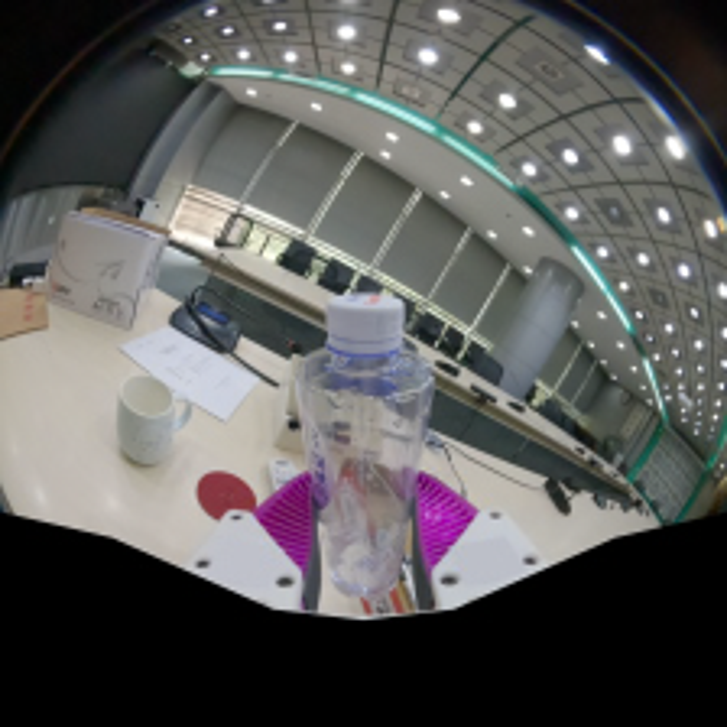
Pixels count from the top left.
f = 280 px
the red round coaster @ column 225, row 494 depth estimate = 0.33 m
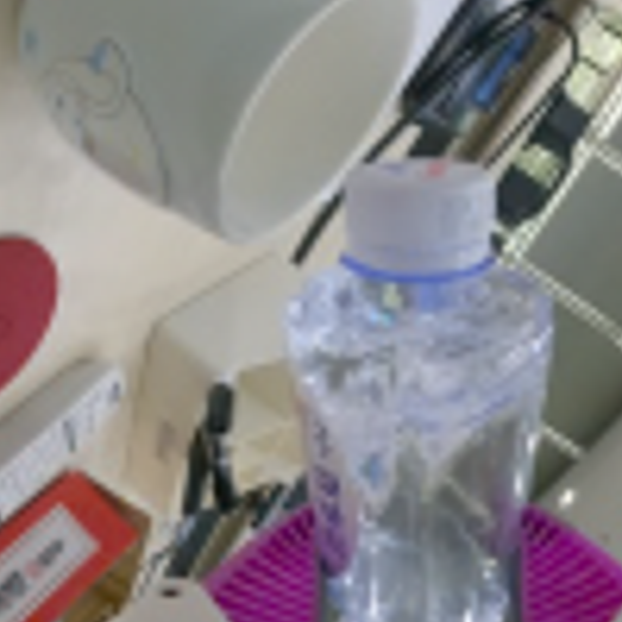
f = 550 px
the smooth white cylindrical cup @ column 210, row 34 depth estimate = 0.10 m
